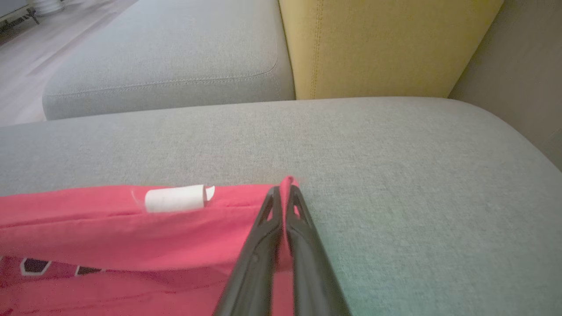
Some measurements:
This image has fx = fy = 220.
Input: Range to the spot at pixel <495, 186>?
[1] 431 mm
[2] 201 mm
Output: 2
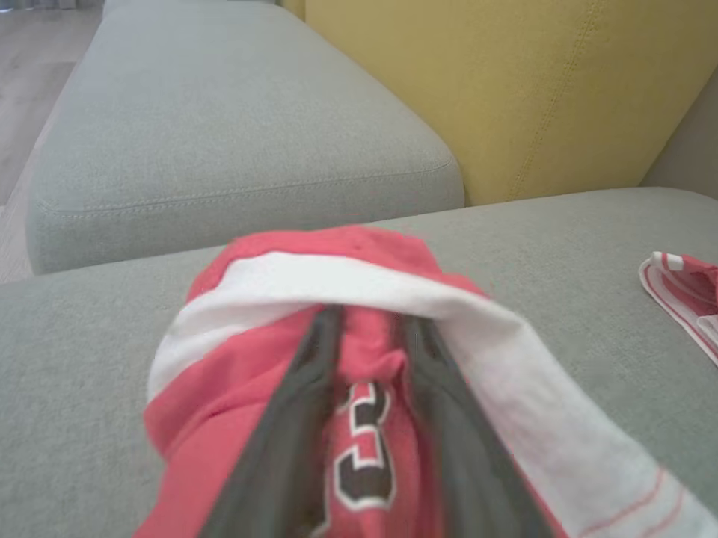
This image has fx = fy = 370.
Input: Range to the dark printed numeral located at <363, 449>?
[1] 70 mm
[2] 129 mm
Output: 1
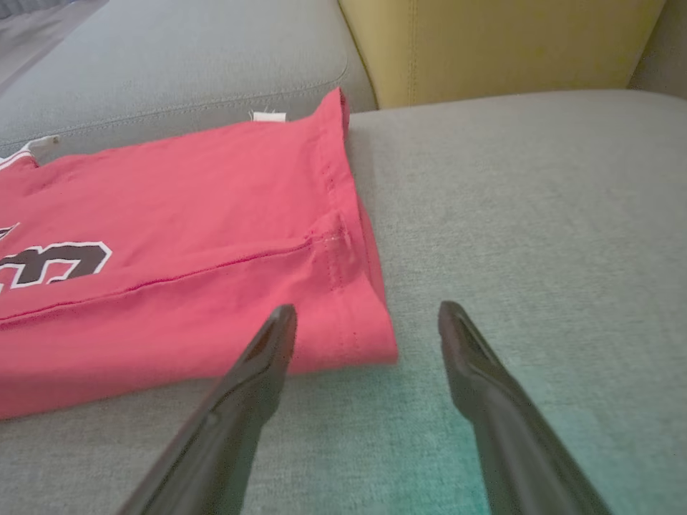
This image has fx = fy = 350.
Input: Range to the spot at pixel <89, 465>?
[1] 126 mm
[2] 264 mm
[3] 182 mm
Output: 1
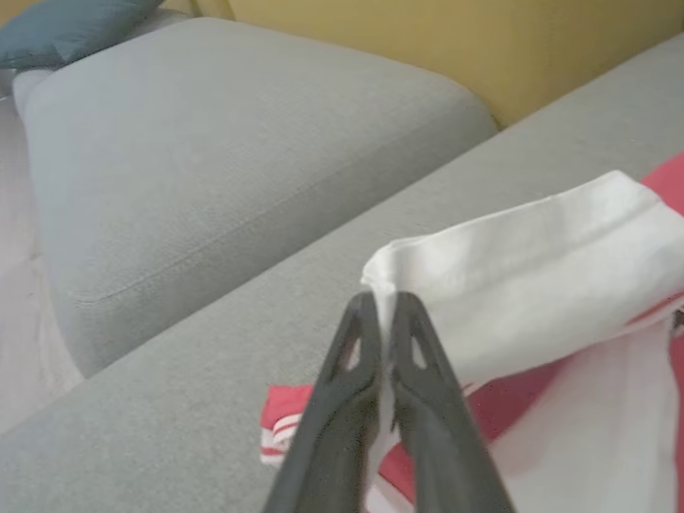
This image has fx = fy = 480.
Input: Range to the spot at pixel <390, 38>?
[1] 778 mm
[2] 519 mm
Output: 1
